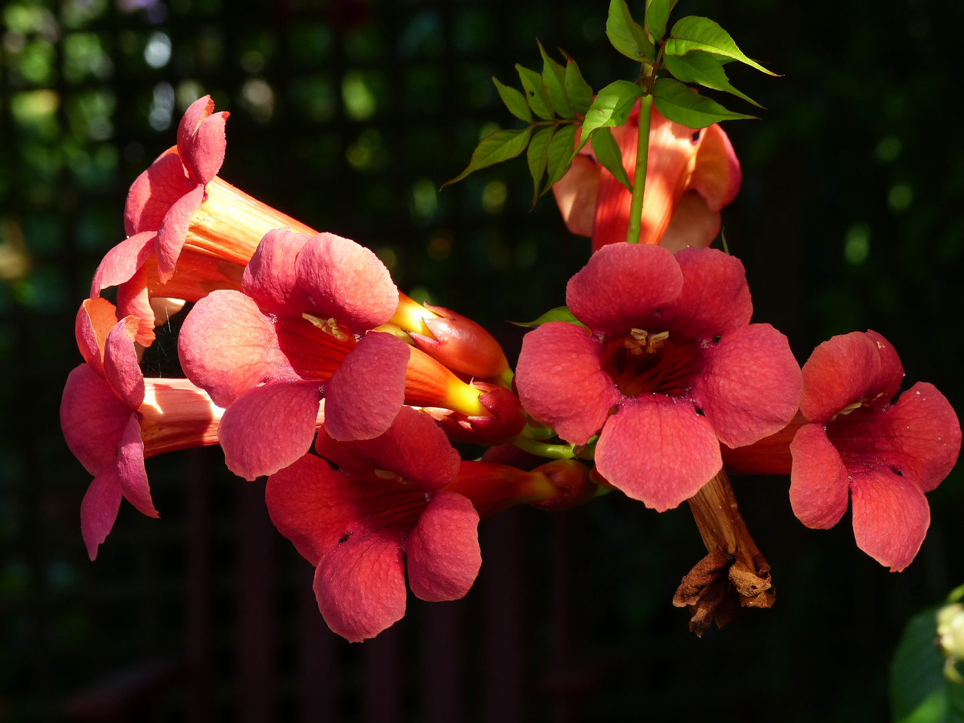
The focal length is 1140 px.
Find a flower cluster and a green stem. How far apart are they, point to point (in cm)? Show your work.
Flower cluster: at (452, 381), depth ≈ 25.3 cm
Green stem: at (639, 169), depth ≈ 24.6 cm
Offset across the image ≈ 6.1 cm
Depth offset = 25.3 - 24.6 = 0.7 cm
Straight-line distance = sqrt(offset across the image^2 + depth offset^2) = sqrt(6.1^2 + 0.7^2) = 6.1 cm
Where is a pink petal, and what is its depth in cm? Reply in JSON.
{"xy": [399, 451], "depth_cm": 22.8}
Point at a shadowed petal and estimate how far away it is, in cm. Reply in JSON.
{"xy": [657, 451], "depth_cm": 20.7}
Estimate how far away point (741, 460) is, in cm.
24.8
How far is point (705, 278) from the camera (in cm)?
22.0
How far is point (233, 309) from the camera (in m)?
0.231
